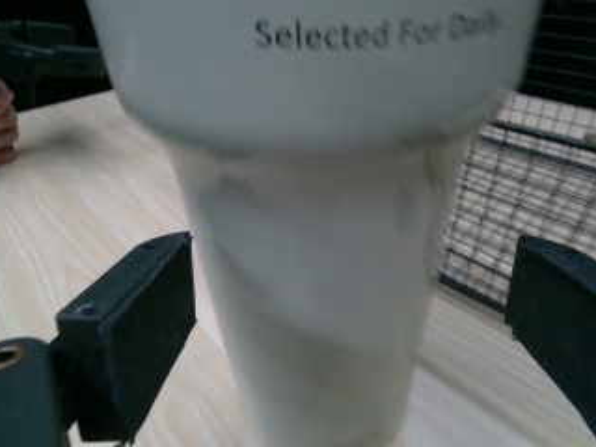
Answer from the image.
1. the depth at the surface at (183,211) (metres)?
0.320 m.
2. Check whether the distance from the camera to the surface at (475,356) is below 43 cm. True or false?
True.
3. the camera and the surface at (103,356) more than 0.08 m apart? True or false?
False.
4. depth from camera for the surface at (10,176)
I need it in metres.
0.381 m or so.
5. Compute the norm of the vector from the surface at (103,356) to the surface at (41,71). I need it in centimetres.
Close to 36.4 cm.
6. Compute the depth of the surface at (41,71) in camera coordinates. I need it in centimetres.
The surface at (41,71) sits about 34.0 cm away.
